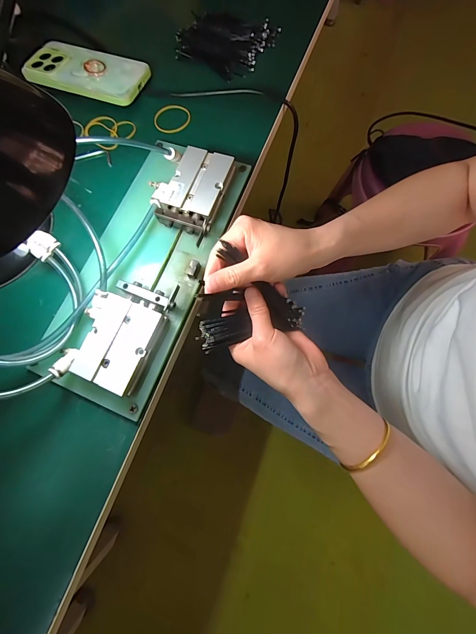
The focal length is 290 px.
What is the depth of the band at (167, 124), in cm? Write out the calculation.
Opposite edges: (153, 118), (191, 118)
Physical size across the line of sight ≈ 4.8 cm
Size in pixels = 191 − 153 = 38 px
Distance from the camera = focal length × physical size ÷ size in pixels = 290 × 4.8 ÷ 38 = 36.6 cm
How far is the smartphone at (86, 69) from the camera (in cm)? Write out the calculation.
Opposite edges: (28, 58), (144, 87)
Physical size across the line of sight ≈ 15.5 cm
Size in pixels = √((144 − 28)² + (87 − 58)²) = 120 px
Distance from the camera = focal length × physical size ÷ size in pixels = 290 × 15.5 ÷ 120 = 37.5 cm
